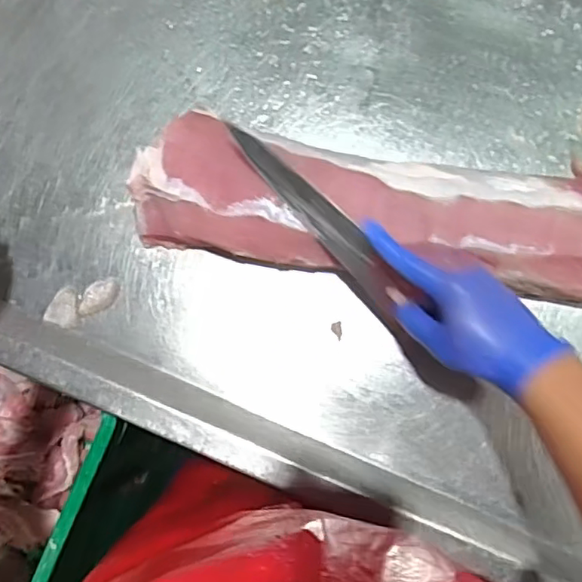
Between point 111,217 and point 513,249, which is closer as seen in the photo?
point 513,249

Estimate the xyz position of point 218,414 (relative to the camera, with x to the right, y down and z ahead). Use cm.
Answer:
(-6.7, 11.4, 52.9)

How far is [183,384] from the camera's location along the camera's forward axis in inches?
21.41

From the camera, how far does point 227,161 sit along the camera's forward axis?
52.3 cm

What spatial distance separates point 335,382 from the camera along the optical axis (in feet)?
1.759

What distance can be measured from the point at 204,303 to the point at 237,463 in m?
0.153

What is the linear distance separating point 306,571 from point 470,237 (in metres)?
0.308

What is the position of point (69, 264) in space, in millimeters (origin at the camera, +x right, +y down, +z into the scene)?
(-214, -26, 561)

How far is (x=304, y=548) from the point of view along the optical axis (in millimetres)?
328

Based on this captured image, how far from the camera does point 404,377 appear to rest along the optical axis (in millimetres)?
531

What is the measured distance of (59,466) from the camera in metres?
0.835

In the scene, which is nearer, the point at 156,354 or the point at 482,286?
the point at 482,286

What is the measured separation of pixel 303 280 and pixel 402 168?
0.140 m

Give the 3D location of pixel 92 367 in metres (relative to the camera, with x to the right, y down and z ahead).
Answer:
(-0.181, 0.070, 0.528)

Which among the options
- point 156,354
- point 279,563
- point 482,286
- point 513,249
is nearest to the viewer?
point 279,563

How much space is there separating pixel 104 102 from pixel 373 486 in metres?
0.453

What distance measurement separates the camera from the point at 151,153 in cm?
51.2

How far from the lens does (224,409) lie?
0.536 m

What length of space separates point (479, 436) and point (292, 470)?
17.3 cm

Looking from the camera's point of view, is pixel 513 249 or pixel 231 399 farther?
pixel 231 399

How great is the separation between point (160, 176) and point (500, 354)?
323mm

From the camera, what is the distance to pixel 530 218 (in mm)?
486

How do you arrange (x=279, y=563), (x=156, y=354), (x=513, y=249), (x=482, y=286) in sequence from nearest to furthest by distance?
1. (x=279, y=563)
2. (x=482, y=286)
3. (x=513, y=249)
4. (x=156, y=354)
